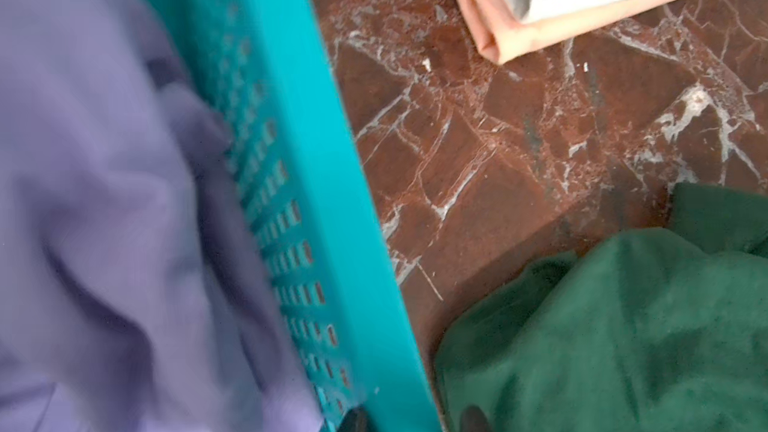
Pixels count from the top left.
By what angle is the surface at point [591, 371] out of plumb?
Around 84 degrees.
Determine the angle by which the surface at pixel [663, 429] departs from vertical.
Around 76 degrees.
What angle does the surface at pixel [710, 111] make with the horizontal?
Around 0 degrees.
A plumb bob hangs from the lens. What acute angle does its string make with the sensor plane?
Around 77 degrees.
